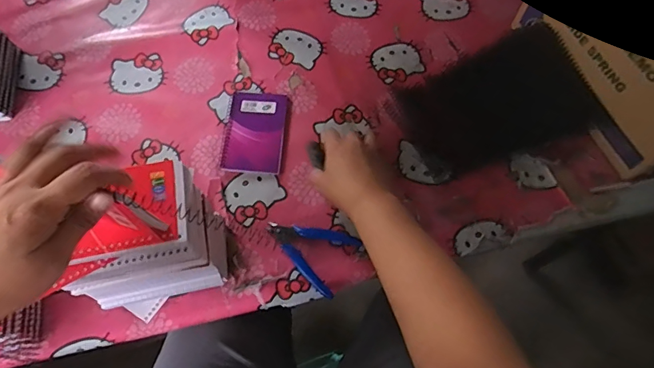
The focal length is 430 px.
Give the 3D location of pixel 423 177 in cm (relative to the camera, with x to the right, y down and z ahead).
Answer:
(13.3, -0.9, 59.6)

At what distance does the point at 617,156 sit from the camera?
0.580 m

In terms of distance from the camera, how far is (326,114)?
2.086 ft

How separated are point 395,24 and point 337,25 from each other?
0.095m

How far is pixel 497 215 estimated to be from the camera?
57.0cm

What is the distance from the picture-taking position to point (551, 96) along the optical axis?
60.2 cm

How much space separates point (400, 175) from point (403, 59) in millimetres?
201

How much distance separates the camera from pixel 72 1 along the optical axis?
2.380ft

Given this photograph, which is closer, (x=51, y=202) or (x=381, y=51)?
(x=51, y=202)

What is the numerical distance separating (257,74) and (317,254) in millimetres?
297

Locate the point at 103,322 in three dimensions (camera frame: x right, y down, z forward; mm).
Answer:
(-269, 166, 522)

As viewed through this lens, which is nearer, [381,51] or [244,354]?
[244,354]

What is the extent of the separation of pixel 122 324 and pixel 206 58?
40.2 centimetres

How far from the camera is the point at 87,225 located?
11.65 inches

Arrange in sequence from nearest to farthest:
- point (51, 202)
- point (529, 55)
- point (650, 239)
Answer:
1. point (51, 202)
2. point (529, 55)
3. point (650, 239)

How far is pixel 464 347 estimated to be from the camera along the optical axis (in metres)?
0.346

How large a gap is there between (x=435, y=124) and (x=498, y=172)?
0.110 meters

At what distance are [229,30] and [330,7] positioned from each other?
0.556 ft

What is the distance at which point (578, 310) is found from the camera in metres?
1.205

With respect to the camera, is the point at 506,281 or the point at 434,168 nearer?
the point at 434,168

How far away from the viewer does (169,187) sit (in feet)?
1.297

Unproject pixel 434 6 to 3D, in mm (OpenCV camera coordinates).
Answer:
(178, -295, 719)

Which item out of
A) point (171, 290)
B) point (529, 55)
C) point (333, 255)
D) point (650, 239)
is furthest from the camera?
point (650, 239)
